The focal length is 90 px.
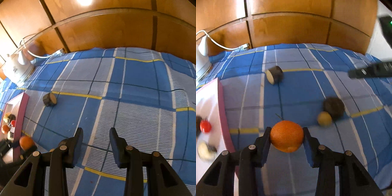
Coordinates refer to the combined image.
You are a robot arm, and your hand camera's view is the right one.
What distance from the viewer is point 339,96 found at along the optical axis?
7.89 inches

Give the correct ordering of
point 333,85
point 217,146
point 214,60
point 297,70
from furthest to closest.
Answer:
point 214,60
point 297,70
point 333,85
point 217,146

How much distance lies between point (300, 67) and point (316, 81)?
7.0cm

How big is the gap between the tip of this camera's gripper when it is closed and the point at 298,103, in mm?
66

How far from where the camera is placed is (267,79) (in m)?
0.22

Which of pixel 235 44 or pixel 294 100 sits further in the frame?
pixel 235 44

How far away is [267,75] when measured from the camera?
0.667 ft

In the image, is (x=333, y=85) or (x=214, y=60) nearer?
(x=333, y=85)

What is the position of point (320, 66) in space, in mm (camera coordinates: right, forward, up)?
(83, 273, 101)

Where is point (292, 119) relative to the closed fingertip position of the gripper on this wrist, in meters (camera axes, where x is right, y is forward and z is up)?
(0.008, 0.030, 0.007)

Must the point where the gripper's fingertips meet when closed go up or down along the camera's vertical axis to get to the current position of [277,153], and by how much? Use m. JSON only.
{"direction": "down", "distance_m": 0.037}

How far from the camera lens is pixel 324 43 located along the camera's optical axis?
0.43 m

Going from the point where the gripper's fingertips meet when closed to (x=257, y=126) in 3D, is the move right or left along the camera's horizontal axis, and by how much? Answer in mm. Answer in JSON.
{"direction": "left", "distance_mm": 51}

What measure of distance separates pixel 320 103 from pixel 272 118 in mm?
99

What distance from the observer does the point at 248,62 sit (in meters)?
0.26

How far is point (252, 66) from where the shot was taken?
0.814 ft

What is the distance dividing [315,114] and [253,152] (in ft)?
0.42

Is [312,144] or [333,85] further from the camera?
[333,85]

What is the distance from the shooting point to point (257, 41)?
1.173ft

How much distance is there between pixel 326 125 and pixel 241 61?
0.32 m

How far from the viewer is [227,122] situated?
0.14m

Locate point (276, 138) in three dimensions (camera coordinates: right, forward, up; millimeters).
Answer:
(-17, 85, -40)

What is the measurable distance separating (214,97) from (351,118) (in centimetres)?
31.8

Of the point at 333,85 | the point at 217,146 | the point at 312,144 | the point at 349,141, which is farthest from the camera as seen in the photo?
the point at 333,85

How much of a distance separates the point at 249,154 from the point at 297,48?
15.21 inches

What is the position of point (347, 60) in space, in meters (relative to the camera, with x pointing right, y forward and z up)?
(0.227, 0.324, 0.161)

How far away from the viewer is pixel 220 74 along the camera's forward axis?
222mm
